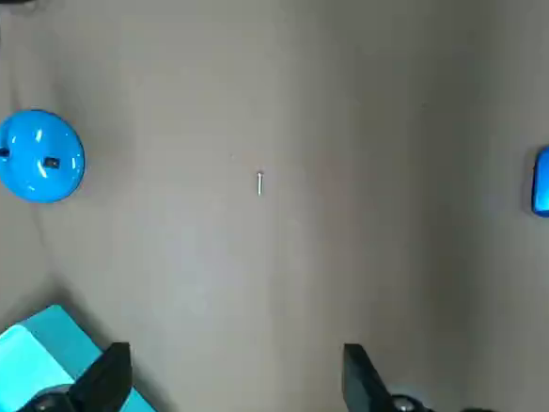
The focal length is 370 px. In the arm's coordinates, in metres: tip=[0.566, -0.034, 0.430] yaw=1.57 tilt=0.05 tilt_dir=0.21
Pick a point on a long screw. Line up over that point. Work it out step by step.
Long screw: pixel (260, 182)
Where the gripper would land: (255, 216)
Offset right in the image ≈ 0.010 m
Offset up in the image ≈ 0.053 m
Image right, in the arm's axes = (cos(yaw), sin(yaw)) = (cos(1.57), sin(1.57)) = (0.001, 1.000)
Image up, in the arm's axes = (-sin(yaw), cos(yaw)) = (-1.000, 0.001)
Move = offset right × image right + offset up × image up = 0.010 × (0.001, 1.000) + 0.053 × (-1.000, 0.001) = (-0.053, 0.010) m
Goal = tip + move = (0.566, -0.034) + (-0.053, 0.010) = (0.513, -0.024) m
Length of the move = √((-0.053)² + 0.010²) = 0.054 m
Already lined up (within 0.02 m)? 0.054 ≥ 0.02, so no
